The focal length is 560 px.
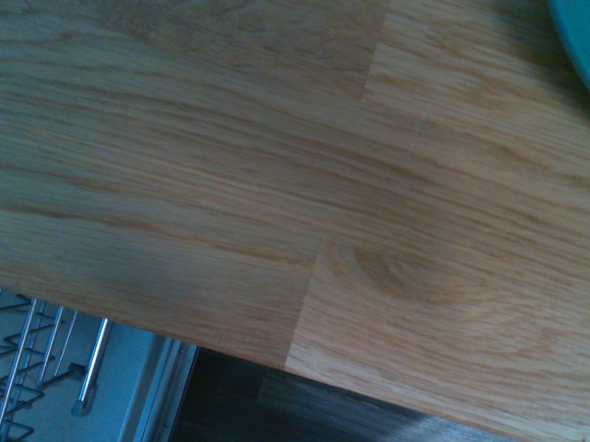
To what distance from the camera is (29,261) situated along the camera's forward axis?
0.20 metres

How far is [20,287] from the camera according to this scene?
0.665 ft

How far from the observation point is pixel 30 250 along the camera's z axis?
0.664ft
